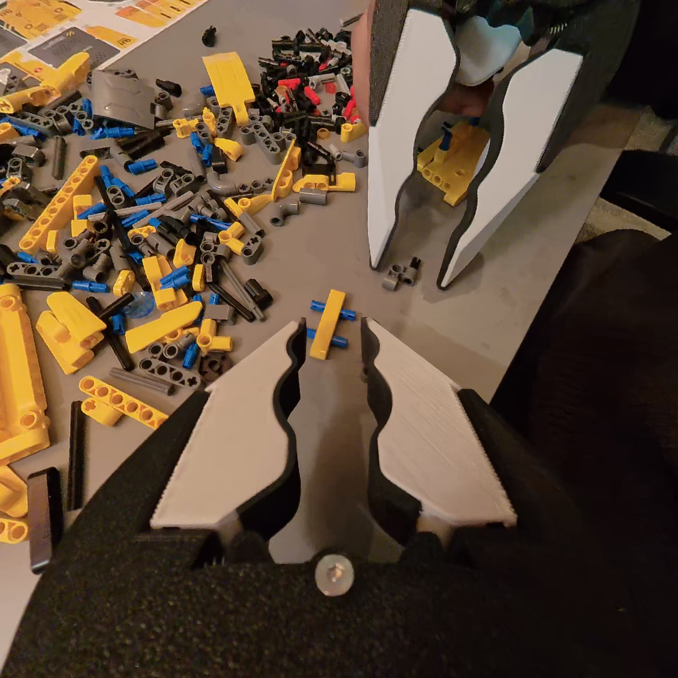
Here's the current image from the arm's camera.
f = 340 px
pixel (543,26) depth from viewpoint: 14.2cm
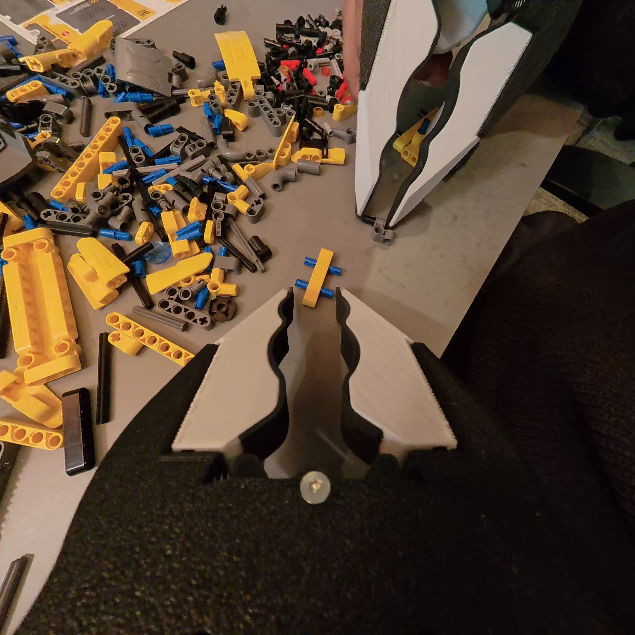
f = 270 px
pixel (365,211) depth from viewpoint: 18.9cm
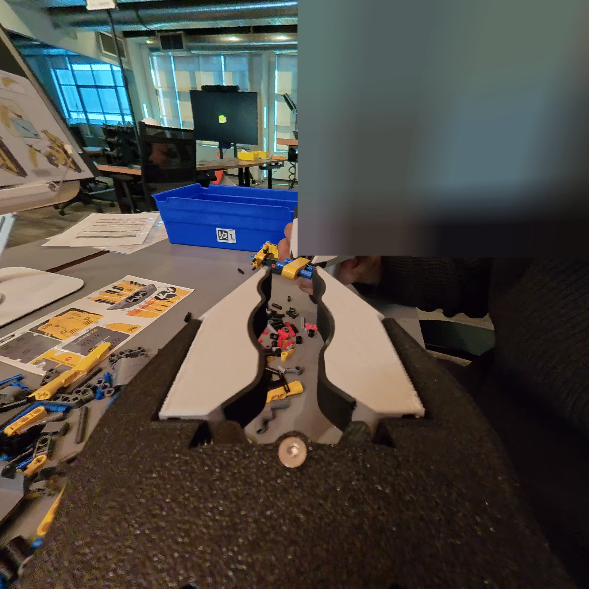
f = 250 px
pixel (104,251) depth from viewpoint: 50.2cm
